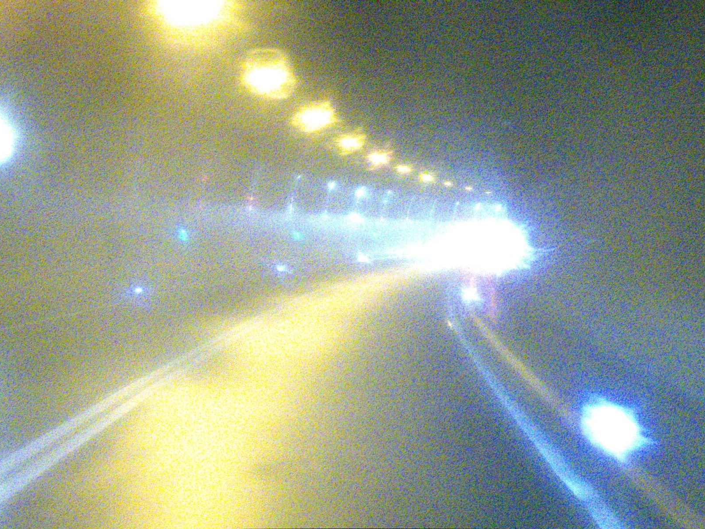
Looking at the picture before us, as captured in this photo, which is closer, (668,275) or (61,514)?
(61,514)

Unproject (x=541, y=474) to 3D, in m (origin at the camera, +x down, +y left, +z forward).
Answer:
(1.36, -1.23, 9.84)

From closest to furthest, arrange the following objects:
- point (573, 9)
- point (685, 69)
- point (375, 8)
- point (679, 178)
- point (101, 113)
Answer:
point (685, 69) < point (679, 178) < point (573, 9) < point (375, 8) < point (101, 113)

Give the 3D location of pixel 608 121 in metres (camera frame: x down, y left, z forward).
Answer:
(-1.91, -3.45, 20.30)

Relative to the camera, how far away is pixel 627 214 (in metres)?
18.9

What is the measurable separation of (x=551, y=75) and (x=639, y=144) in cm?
786

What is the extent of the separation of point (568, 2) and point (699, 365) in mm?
7703

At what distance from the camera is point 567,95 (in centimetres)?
2416

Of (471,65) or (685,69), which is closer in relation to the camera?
(685,69)

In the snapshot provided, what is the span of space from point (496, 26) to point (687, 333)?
1205 cm

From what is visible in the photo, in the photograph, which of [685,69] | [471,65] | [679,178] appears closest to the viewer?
[685,69]

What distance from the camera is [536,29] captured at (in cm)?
2406

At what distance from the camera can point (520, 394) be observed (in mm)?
14813

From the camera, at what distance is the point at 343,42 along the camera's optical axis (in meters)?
28.0

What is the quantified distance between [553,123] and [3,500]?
67.0 ft

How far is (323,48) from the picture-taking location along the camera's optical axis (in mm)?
29024

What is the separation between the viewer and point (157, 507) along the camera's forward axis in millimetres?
8391

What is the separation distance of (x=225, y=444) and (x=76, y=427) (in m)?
1.32

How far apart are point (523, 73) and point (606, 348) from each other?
39.3ft

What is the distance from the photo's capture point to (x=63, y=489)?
9037 millimetres

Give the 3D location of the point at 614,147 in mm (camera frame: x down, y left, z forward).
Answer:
(-1521, -3428, 19731)

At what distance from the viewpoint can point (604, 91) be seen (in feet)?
66.1

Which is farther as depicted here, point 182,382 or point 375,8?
point 375,8
